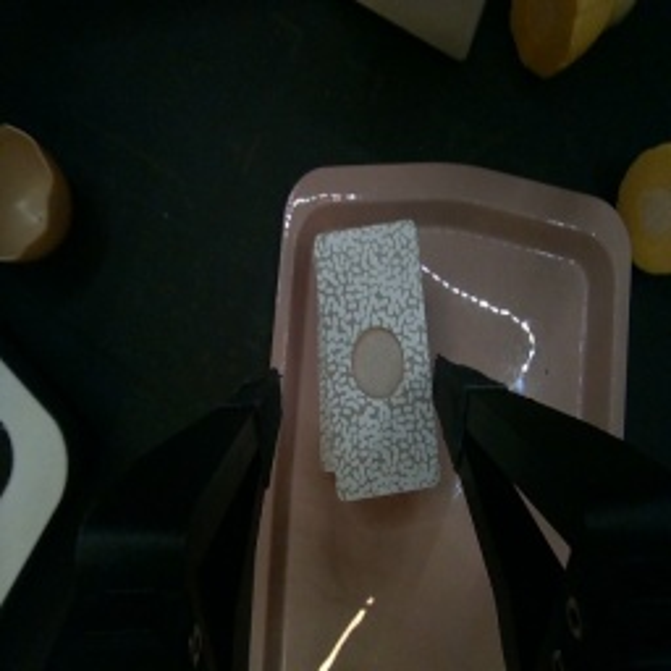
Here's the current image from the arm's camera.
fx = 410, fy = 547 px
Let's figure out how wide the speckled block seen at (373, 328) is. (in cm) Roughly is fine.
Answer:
4 cm
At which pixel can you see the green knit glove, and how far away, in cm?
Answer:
Green knit glove not found
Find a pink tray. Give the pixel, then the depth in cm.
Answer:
(562, 342), 19 cm
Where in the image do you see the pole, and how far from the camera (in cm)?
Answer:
No pole in view
